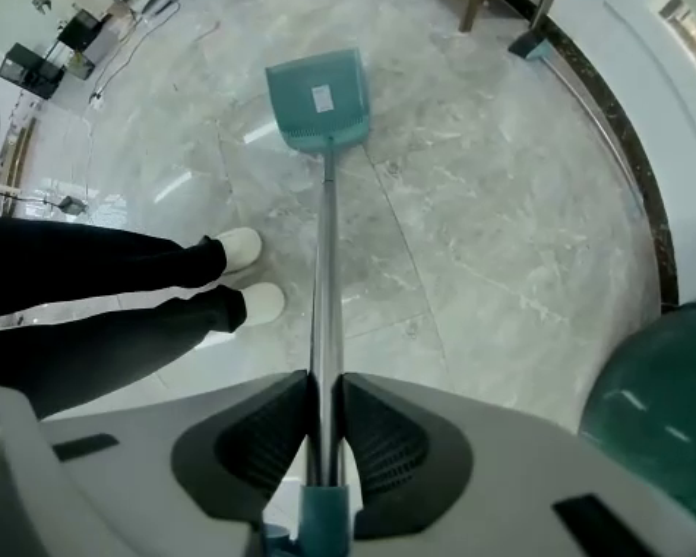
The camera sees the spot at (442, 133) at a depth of 0.535 meters.
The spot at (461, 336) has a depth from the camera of 0.549 meters.
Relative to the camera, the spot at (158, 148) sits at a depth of 0.620 meters.
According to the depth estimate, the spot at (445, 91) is 0.528 meters from the camera.
